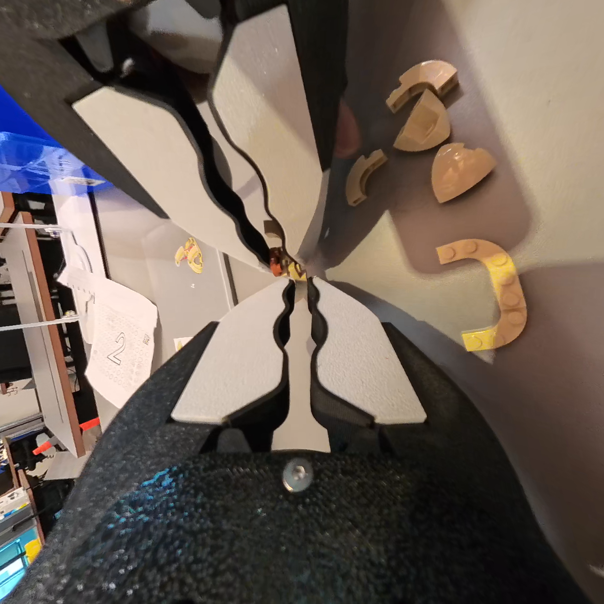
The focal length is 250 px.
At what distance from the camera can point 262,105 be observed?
0.242 ft

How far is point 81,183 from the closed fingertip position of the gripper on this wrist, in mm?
291

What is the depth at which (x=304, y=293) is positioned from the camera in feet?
0.535

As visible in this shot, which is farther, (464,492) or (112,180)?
(112,180)

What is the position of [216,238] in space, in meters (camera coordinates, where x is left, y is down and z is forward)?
(0.037, -0.028, 0.111)

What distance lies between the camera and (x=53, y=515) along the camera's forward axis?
3.133 meters

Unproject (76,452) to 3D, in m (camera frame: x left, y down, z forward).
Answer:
(1.122, 0.752, 1.264)

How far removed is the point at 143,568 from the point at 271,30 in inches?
4.37

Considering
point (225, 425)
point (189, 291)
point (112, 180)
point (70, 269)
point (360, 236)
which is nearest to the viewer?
point (225, 425)

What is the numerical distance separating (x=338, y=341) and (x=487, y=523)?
53mm

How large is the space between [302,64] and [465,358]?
0.414ft

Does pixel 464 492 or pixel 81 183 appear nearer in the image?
pixel 464 492

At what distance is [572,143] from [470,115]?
0.117 ft

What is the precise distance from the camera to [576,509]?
10.1 cm

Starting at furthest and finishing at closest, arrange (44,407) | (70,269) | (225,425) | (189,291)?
(44,407)
(70,269)
(189,291)
(225,425)

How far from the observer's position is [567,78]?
0.086 m

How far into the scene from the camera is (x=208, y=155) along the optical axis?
0.092 metres

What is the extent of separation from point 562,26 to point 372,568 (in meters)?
0.161

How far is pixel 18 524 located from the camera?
2.584 m

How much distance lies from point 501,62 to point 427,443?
13.5 cm

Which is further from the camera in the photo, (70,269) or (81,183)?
(70,269)

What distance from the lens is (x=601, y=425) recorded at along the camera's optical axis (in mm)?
94

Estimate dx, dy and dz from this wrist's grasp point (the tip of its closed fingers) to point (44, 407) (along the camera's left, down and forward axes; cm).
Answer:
(165.5, 68.9, 148.5)

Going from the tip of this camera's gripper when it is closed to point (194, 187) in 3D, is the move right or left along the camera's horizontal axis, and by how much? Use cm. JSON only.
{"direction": "left", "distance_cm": 3.8}

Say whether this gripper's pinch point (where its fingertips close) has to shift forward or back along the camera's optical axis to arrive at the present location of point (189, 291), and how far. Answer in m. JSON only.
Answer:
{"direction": "forward", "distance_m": 0.092}

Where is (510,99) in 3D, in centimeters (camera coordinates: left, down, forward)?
(-7.8, -7.6, 9.5)

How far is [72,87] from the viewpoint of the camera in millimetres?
69
